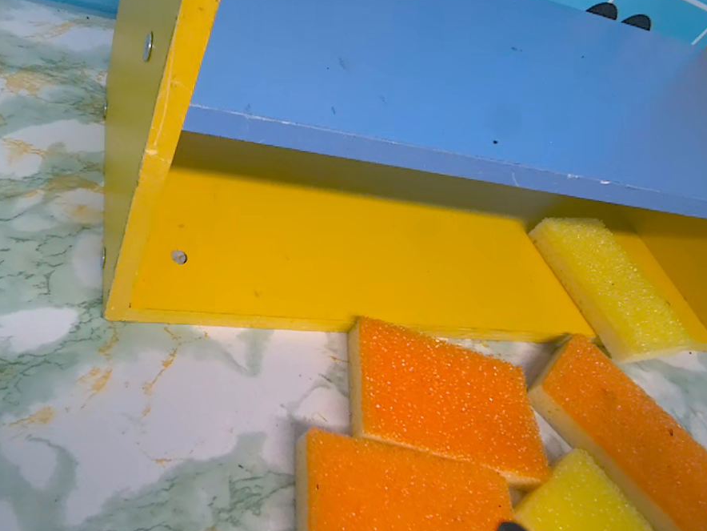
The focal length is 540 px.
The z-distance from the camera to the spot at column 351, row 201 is 42.7cm.
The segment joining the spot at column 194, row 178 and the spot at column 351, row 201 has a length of 12.6cm.
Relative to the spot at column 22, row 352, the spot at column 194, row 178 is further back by 11.5cm.
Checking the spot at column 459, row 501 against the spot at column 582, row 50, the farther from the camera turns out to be the spot at column 582, row 50.
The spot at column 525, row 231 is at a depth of 51.5cm.
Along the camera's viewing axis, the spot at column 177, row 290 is 29.9cm out.
